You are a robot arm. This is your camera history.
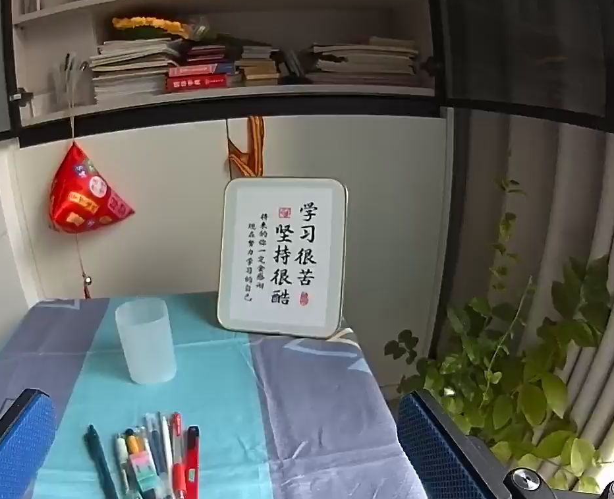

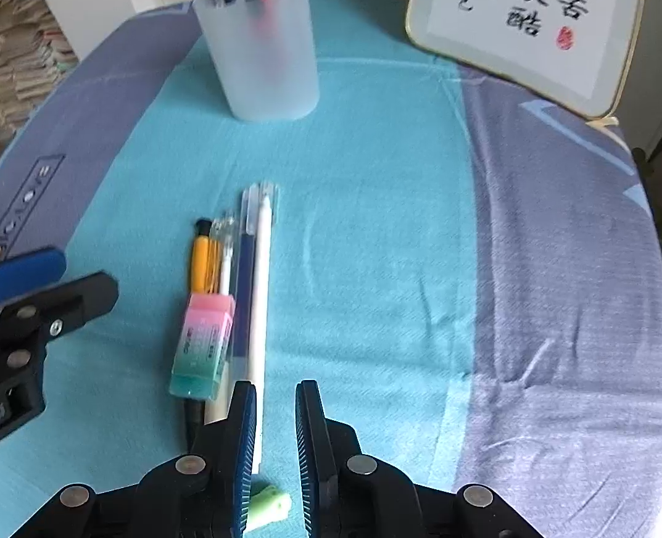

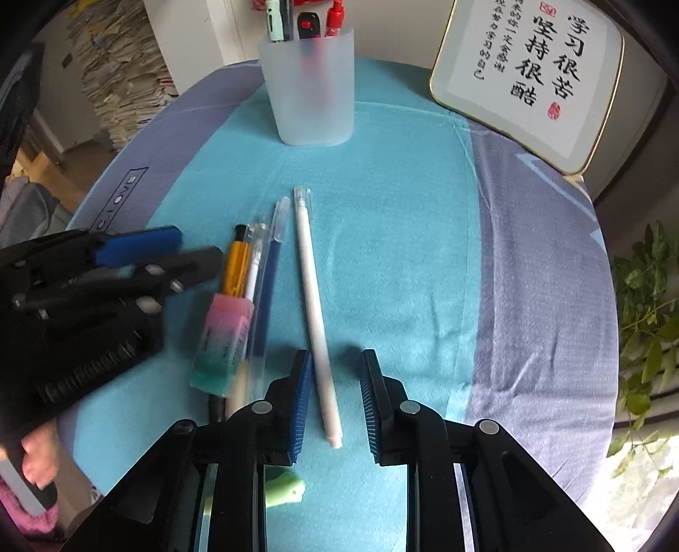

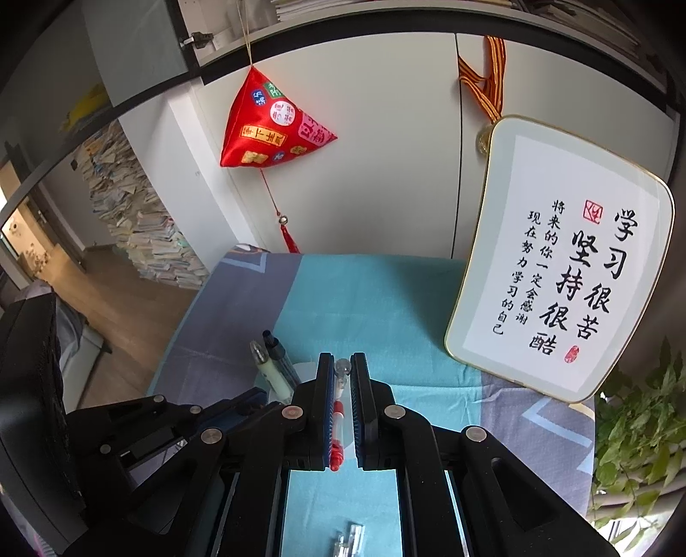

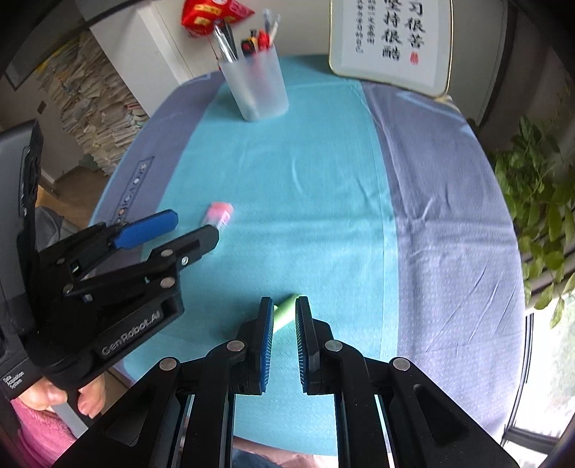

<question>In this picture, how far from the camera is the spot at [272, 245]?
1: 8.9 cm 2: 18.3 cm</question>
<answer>2</answer>
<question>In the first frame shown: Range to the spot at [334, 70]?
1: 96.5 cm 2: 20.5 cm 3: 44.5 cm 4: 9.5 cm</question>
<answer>1</answer>
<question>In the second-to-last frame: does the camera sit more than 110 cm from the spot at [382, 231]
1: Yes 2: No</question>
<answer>2</answer>
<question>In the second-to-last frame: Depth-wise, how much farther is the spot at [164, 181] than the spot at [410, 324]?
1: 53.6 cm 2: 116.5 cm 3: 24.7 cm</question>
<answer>3</answer>
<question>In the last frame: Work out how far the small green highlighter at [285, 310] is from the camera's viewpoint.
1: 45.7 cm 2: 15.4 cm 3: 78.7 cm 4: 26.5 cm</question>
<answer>2</answer>
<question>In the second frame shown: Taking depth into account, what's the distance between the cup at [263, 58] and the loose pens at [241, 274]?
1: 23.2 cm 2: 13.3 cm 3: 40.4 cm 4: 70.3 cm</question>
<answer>2</answer>
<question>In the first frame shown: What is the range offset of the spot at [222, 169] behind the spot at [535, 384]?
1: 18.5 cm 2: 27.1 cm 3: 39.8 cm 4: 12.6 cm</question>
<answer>2</answer>
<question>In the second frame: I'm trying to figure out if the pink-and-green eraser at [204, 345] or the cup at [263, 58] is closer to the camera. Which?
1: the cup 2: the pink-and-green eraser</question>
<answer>2</answer>
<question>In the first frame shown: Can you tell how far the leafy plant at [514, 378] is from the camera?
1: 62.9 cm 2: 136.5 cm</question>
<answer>1</answer>
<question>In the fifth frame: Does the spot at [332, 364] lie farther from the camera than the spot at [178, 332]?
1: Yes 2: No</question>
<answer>2</answer>
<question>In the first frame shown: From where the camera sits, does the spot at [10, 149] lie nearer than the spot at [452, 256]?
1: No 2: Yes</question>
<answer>2</answer>
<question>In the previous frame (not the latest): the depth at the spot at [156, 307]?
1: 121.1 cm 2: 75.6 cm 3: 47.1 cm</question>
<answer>1</answer>
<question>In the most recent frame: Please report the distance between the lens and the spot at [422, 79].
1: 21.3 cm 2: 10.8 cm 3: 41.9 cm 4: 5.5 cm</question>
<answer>1</answer>
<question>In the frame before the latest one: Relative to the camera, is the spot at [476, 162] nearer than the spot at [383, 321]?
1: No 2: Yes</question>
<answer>1</answer>
